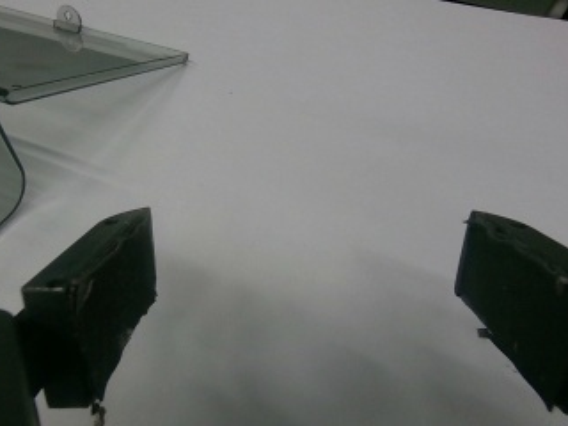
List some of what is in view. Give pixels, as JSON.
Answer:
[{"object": "lid", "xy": [25, 54]}]

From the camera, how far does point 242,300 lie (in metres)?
0.13

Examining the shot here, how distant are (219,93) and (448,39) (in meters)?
0.18

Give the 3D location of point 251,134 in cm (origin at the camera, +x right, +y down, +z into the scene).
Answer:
(-1.7, -4.0, 19.5)

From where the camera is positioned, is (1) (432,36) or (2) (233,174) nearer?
(2) (233,174)

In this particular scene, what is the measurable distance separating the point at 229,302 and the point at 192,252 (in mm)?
25

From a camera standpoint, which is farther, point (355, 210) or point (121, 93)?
point (121, 93)

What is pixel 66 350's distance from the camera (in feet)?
0.21

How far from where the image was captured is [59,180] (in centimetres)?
16.2

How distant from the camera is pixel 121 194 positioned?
160mm

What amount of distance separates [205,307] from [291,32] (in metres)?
0.22

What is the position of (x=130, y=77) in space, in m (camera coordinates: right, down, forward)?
(-0.089, -0.079, 0.219)

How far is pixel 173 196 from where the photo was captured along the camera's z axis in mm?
163

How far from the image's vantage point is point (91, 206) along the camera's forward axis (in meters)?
0.15

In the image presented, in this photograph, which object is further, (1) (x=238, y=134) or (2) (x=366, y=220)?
(1) (x=238, y=134)

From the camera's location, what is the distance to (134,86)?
21.3 cm

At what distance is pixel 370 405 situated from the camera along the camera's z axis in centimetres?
11.6

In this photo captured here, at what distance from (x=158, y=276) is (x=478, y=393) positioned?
11.1cm
